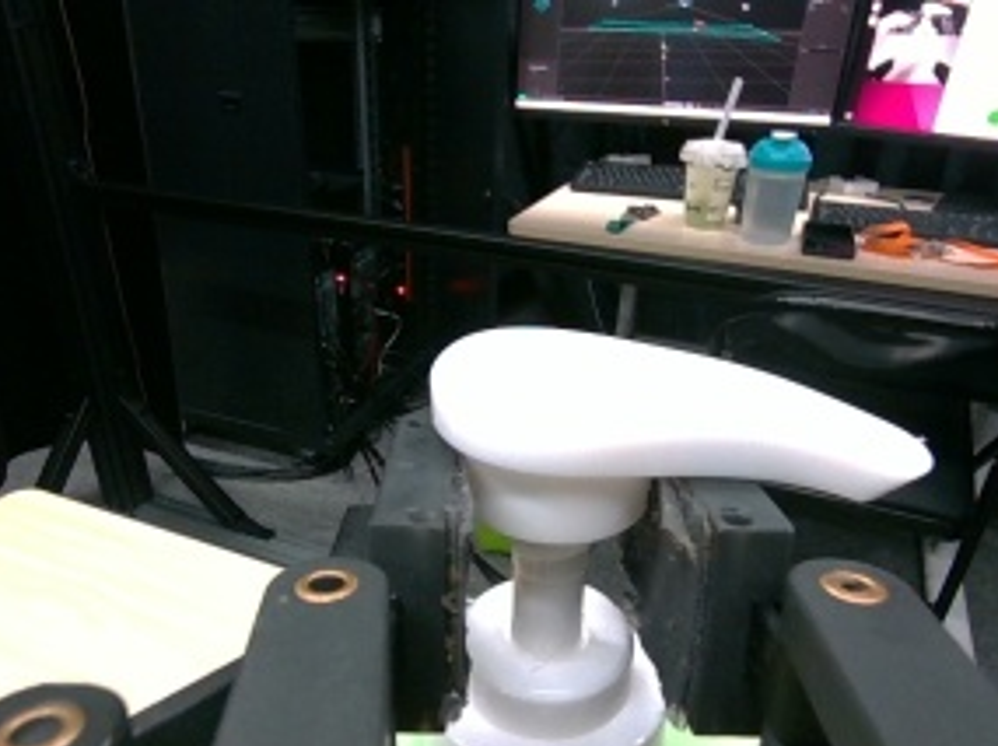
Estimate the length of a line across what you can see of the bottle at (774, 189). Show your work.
Actual size ≈ 15.8 cm
Opposite edges: (764, 241), (786, 131)
Size in the image = √((786 − 764)² + (241 − 131)²) = 112 px
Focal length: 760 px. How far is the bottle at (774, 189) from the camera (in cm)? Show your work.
Distance = focal length × actual size / size in the image = 760 × 15.8 / 112 = 107.2 cm
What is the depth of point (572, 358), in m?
0.095
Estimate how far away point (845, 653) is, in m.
0.062
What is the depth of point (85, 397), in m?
1.610
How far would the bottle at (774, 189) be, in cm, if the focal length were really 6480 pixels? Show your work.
Distance = focal length × actual size / size in the image = 6480 × 15.8 / 112 = 914.1 cm
